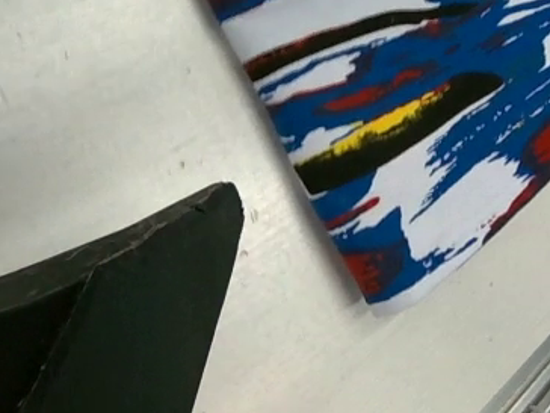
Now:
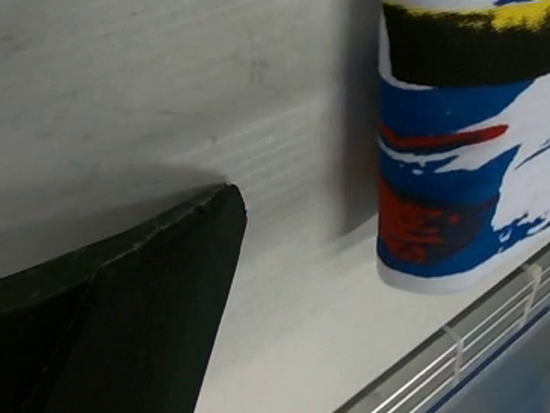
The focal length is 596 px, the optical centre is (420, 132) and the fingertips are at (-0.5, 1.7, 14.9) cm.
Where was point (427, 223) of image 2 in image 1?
[366, 263]
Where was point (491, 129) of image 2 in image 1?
[370, 201]
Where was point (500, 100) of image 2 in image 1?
[363, 185]
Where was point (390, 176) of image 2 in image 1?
[338, 246]
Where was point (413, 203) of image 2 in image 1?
[354, 255]
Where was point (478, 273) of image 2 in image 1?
[420, 290]
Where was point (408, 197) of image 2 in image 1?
[350, 253]
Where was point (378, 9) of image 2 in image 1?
[293, 170]
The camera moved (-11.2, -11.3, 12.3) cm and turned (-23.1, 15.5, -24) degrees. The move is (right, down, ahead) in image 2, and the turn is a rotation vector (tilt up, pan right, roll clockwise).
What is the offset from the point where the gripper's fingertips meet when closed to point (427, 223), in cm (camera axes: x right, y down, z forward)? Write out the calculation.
Same point in image 1: (366, 263)
Lens distortion: small
Without the rotation = (366, 263) rotated by (23.1, -15.5, 24) degrees = (196, -47)
Disparity in y = -47 - 223 = -270 px
Pixels from centre = -47 - 132 = -179 px
Depth = (focal length * move down - pixels from centre * move ahead) / disparity = (596 * (-11.3) - (-179) * 12.3) / (-270) = (-6734.8 - (-2201.7)) / (-270) = -4533.1 / (-270) = 16.8 cm
Right of the camera = (x - centre x) * depth / focal length = (427 - 420) * 16.8 / 596 = 0.2 cm
Down from the camera = (y - centre y) * depth / focal length = (223 - 132) * 16.8 / 596 = 2.6 cm
Offset = (right, down, depth) - fingertips = (0.2, 2.6, 16.8) - (-0.5, 1.7, 14.9) = (0.7, 0.9, 1.9) cm
Between the fingers? no
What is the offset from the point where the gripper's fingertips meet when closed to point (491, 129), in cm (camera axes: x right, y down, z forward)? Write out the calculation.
Same point in image 1: (370, 201)
Lens distortion: small
Without the rotation = (370, 201) rotated by (23.1, -15.5, 24) degrees = (223, -109)
Disparity in x = 223 - 491 = -268 px
Pixels from centre = 223 - 420 = -197 px
Depth = (focal length * move right - pixels from centre * move ahead) / disparity = (596 * (-11.2) - (-197) * 12.3) / (-268) = (-6675.2 - (-2423.1)) / (-268) = -4252.1 / (-268) = 15.9 cm
Right of the camera = (x - centre x) * depth / focal length = (491 - 420) * 15.9 / 596 = 1.9 cm
Down from the camera = (y - centre y) * depth / focal length = (129 - 132) * 15.9 / 596 = -0.1 cm
Offset = (right, down, depth) - fingertips = (1.9, -0.1, 15.9) - (-0.5, 1.7, 14.9) = (2.4, -1.8, 1.0) cm
Between the fingers? no
